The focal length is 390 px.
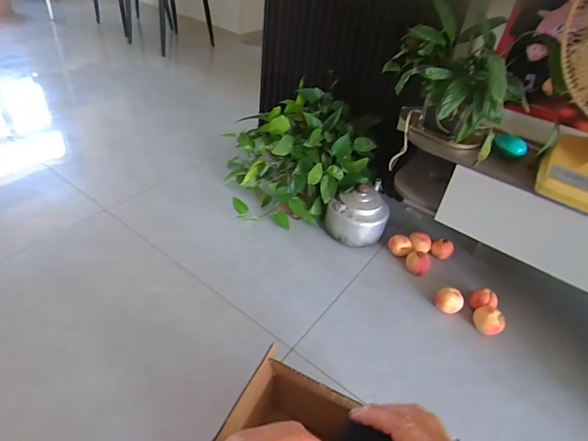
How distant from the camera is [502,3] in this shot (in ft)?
3.32

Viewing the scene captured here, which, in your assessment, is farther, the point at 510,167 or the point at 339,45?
the point at 339,45

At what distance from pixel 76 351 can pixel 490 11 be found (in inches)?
53.49

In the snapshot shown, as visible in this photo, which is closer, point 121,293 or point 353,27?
point 121,293

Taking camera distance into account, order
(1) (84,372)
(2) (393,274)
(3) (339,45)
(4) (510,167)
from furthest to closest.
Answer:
(3) (339,45) → (2) (393,274) → (4) (510,167) → (1) (84,372)

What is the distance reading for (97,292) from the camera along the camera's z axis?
1.06m

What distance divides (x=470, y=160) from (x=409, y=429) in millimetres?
842

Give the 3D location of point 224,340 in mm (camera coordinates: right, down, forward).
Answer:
(-172, 297, 977)

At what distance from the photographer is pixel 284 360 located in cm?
95.0

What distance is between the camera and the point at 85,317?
1002mm

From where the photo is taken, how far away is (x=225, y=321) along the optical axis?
1.03 m

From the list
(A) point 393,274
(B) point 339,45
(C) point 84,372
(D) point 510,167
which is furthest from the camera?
(B) point 339,45

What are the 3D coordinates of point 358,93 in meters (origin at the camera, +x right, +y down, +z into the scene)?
(0.231, -0.456, 1.390)

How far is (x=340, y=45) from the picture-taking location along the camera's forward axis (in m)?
1.37

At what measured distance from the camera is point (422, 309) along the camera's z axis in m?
1.09

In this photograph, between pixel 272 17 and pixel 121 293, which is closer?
pixel 121 293

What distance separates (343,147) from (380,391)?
720 mm

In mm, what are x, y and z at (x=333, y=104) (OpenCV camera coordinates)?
(137, -404, 1346)

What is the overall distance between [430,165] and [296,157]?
0.45 metres

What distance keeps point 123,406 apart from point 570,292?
3.775 feet

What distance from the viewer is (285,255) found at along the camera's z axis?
3.997ft

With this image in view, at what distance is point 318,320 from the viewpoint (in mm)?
1062

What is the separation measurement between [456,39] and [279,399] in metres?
0.99
